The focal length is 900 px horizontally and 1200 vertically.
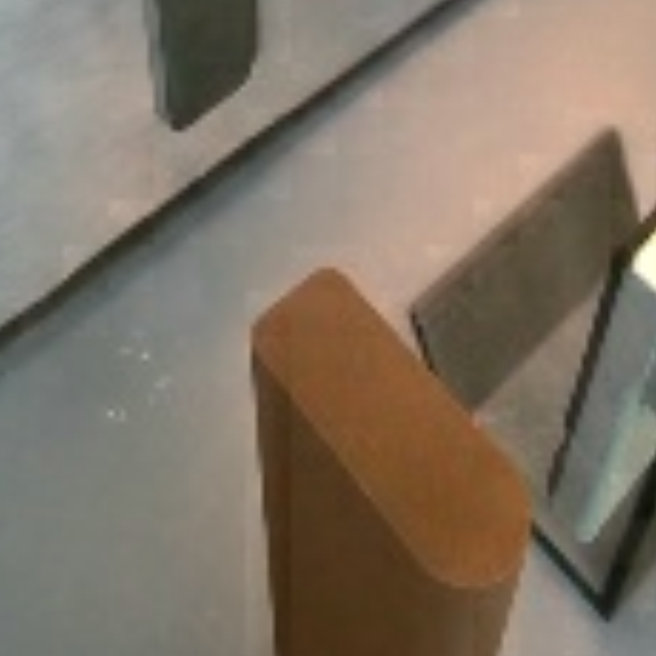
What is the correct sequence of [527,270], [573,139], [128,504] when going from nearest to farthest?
[128,504], [527,270], [573,139]

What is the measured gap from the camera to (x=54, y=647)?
1.004 feet

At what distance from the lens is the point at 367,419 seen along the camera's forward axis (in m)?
0.169

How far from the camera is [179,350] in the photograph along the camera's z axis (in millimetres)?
373

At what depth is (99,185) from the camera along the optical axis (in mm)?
389

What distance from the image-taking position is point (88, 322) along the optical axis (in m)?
0.380

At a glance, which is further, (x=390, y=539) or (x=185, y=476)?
(x=185, y=476)

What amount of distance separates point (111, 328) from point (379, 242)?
12.0cm

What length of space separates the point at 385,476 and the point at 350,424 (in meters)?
0.011

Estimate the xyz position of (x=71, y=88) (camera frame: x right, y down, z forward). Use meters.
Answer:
(-0.109, -0.075, 0.385)

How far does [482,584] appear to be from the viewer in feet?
0.499

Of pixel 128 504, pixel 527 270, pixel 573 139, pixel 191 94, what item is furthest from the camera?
pixel 573 139

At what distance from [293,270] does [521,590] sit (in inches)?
5.71

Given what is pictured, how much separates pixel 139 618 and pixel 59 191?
0.147 meters

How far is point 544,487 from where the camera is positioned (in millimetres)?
331

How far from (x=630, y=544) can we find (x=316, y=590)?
5.06 inches

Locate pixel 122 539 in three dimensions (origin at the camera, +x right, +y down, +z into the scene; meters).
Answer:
(-0.076, 0.059, 0.328)

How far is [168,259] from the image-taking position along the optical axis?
39.8cm

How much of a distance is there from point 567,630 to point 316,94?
228mm

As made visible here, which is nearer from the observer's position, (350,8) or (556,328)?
(556,328)

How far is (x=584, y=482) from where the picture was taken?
0.129m

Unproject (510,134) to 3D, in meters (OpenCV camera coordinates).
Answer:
(0.088, -0.069, 0.439)
